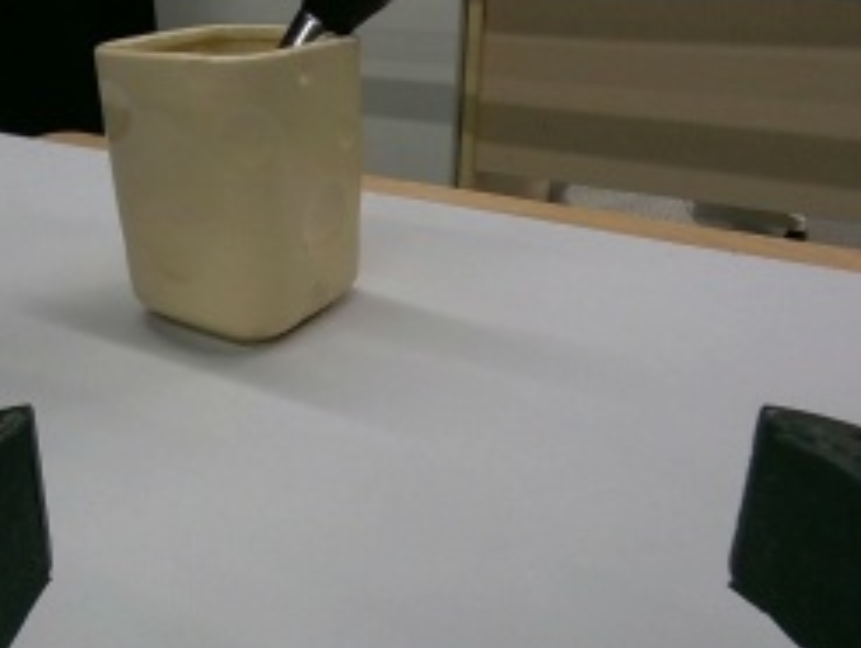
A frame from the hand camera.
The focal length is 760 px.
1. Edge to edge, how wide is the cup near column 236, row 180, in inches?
3.8 inches
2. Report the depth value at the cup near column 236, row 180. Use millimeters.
266 millimeters
